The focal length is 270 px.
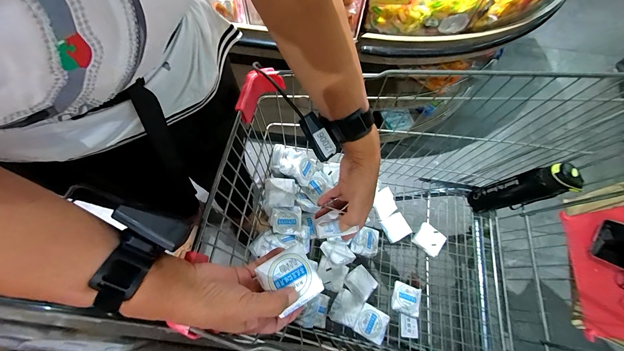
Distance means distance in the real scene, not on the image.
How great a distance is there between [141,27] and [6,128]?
4.69 inches

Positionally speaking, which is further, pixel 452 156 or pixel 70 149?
pixel 452 156

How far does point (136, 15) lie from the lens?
17.4cm

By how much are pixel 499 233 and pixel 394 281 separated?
0.316 m

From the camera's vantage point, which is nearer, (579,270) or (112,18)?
(112,18)

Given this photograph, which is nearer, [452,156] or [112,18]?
[112,18]

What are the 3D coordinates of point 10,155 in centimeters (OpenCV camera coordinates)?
(-31.3, -2.1, 28.1)

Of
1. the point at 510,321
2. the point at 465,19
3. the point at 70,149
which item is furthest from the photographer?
the point at 465,19

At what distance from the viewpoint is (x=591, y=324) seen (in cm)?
47.6

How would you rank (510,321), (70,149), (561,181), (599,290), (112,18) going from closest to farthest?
(112,18) → (70,149) → (599,290) → (561,181) → (510,321)

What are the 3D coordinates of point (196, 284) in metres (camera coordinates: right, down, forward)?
(-0.118, 0.111, 0.276)

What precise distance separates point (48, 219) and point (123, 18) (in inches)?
7.18

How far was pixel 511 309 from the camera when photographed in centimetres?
62.1

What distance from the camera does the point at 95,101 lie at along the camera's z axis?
0.215 m

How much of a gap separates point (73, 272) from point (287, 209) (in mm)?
397

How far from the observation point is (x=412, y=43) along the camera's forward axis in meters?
0.741

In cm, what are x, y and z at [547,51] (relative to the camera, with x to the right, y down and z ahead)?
(131.6, -69.4, 150.6)

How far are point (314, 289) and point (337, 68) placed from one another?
0.270m

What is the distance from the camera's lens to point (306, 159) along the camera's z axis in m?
0.637

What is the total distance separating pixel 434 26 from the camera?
0.717 meters

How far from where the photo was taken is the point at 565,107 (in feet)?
1.557

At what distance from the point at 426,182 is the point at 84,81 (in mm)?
749

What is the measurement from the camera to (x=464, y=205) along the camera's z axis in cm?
75.3
